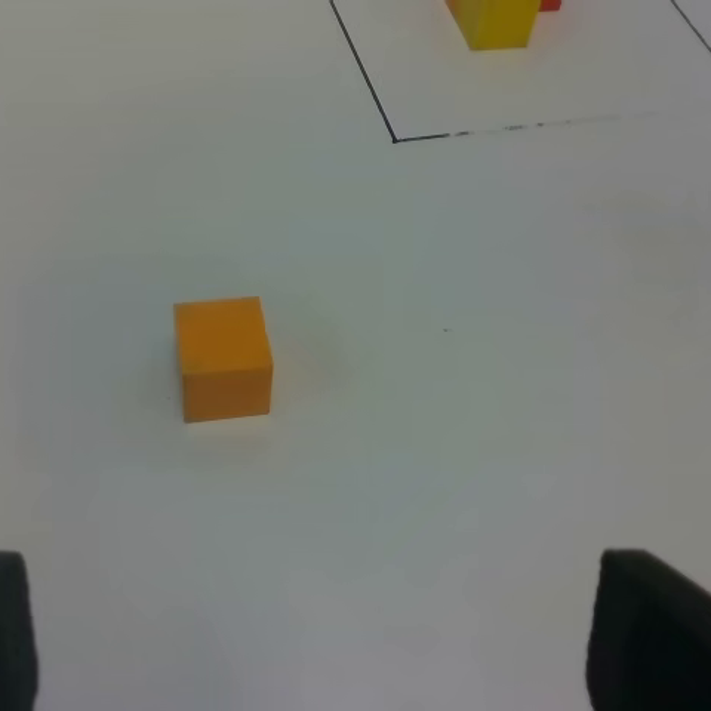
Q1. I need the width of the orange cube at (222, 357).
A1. roughly 4.0 centimetres

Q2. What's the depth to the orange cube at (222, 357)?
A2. roughly 38.4 centimetres

